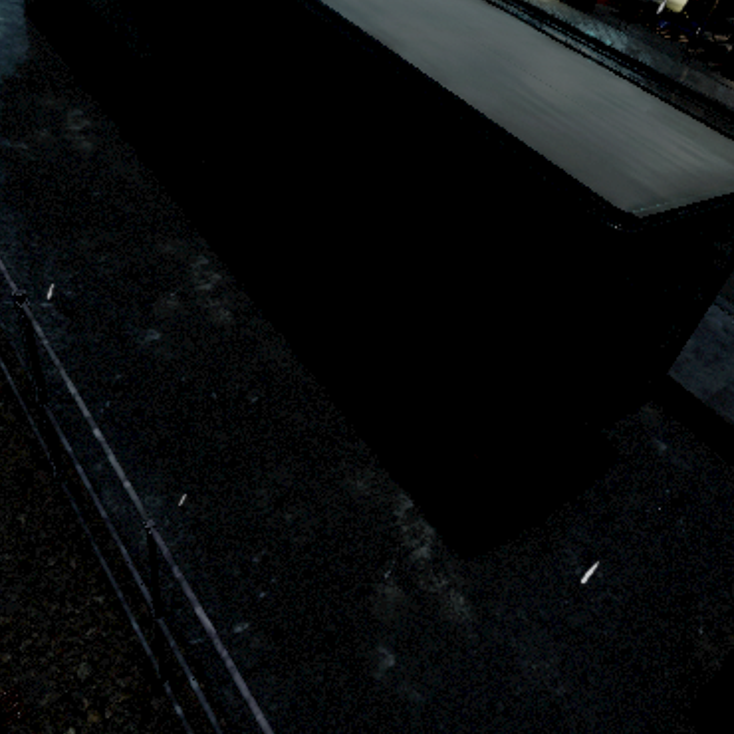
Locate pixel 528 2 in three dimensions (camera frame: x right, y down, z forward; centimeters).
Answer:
(651, -1459, 2380)

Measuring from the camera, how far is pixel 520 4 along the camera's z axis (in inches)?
948

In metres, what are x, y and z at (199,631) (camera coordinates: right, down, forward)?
(-1.31, 2.14, 5.63)

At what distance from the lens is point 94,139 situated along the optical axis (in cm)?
1121

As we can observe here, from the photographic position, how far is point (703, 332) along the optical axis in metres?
9.36

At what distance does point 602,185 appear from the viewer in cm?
412

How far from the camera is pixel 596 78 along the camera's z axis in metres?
5.97

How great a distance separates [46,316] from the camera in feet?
26.4

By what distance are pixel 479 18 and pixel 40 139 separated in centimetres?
764

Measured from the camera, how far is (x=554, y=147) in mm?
4441

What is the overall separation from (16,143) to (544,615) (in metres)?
10.1

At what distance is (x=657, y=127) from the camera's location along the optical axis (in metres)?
5.24

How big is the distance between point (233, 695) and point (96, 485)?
233 cm

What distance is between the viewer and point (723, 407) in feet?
26.7

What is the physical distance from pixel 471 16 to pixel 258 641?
656cm

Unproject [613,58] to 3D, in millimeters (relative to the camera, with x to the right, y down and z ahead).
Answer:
(8981, -11216, 21235)
